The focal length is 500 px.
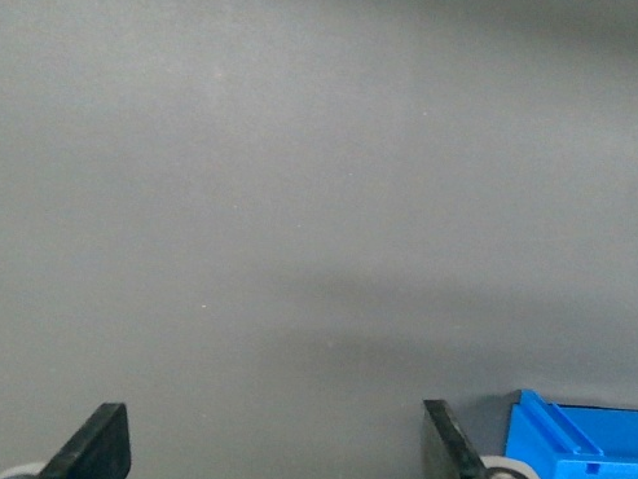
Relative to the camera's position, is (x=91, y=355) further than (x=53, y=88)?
Yes

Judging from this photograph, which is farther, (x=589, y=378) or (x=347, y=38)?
(x=589, y=378)

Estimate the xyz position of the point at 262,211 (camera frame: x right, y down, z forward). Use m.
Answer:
(-0.066, -0.032, 0.582)

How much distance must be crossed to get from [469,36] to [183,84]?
317 mm

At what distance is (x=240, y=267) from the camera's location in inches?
23.43

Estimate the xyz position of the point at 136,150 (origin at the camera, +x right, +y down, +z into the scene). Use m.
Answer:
(-0.207, -0.101, 0.565)

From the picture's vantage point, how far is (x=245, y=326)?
0.610 metres

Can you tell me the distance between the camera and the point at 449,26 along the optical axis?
0.546m

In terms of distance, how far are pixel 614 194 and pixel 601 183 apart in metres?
0.022

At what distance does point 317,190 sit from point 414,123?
0.132 m

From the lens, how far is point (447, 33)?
1.796 feet

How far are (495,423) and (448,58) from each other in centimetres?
45.1

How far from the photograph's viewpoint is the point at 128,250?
588 mm

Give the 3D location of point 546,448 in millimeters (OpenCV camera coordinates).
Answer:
(232, 214, 511)

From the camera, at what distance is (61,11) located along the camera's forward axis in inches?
20.99

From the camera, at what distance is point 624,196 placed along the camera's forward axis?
58.8cm

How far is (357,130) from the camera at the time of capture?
56.6 cm

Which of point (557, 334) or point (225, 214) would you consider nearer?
point (225, 214)

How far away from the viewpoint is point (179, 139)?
1.849 feet

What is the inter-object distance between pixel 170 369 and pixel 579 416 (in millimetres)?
502

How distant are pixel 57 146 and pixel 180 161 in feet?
0.461
